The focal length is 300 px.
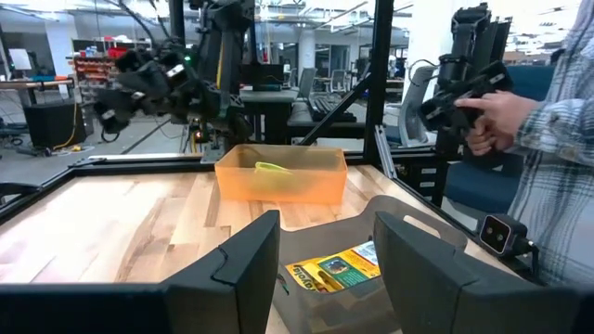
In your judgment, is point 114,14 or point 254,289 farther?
point 114,14

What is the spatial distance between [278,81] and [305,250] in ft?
2.748

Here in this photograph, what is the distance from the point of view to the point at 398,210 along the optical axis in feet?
1.318

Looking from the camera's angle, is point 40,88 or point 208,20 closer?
point 208,20

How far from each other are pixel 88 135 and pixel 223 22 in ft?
12.661

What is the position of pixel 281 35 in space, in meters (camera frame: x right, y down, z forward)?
(-0.232, -1.746, 3.908)

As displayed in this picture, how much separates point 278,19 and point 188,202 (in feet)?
12.653

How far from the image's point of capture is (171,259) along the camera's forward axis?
404mm

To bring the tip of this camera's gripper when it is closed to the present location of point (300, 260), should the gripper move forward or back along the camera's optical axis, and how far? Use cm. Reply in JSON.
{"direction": "forward", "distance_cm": 29.0}

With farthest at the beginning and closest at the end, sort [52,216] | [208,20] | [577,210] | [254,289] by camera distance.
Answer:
[208,20], [52,216], [577,210], [254,289]

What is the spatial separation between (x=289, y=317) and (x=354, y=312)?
2.64 inches

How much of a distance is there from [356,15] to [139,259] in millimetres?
4210

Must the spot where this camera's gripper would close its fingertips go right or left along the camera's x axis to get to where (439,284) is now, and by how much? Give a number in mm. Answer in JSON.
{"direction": "right", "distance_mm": 20}

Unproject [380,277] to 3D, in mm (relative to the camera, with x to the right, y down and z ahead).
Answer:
(79, 106, 292)

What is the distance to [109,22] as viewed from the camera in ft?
12.737

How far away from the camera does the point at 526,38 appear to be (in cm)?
324.9

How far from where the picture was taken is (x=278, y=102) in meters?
0.995

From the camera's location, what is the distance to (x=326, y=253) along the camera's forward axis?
1.316ft

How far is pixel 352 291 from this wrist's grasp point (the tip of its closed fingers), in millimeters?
185

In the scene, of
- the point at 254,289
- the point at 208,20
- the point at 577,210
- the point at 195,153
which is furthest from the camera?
the point at 195,153

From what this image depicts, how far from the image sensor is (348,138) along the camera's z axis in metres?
0.920

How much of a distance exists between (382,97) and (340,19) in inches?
142.22

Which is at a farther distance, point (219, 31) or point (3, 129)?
point (3, 129)

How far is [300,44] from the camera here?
395.9cm

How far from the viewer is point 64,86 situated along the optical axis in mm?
3805

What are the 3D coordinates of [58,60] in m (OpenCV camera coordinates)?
(-3.163, -1.424, 3.892)

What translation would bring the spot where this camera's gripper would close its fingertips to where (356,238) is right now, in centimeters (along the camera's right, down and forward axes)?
(6.7, 7.4, 29.4)
